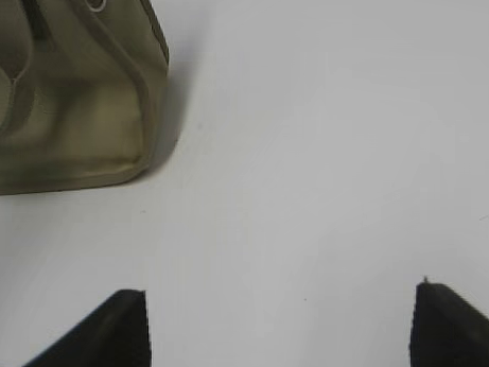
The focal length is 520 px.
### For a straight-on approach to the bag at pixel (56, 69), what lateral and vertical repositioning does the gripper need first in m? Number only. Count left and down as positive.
(0.154, -0.017)

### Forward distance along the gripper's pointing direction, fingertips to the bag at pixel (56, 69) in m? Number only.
0.288

